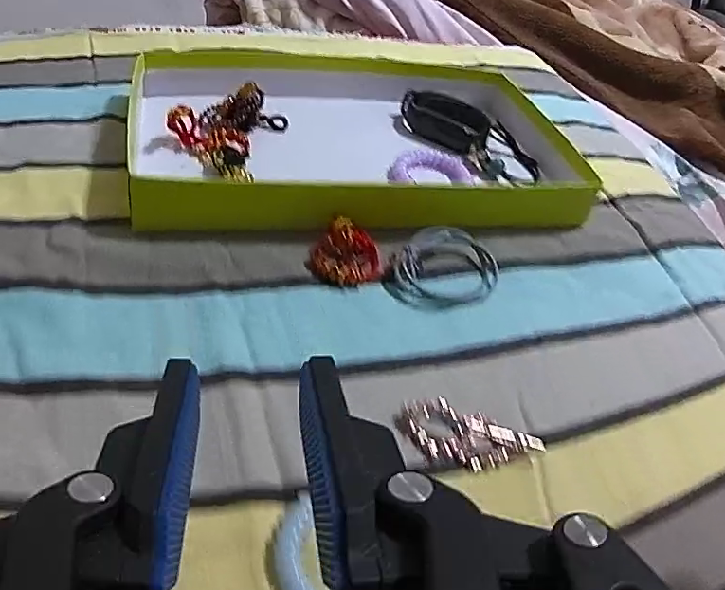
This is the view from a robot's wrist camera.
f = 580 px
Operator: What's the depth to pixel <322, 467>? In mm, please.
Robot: 89 mm
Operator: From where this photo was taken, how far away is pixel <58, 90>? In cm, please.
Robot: 34.1 cm
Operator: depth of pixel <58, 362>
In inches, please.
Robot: 8.1 in
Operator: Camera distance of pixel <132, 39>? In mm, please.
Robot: 415 mm
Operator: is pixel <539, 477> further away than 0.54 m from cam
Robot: No
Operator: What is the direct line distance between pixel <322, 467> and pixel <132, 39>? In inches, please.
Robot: 17.3 in
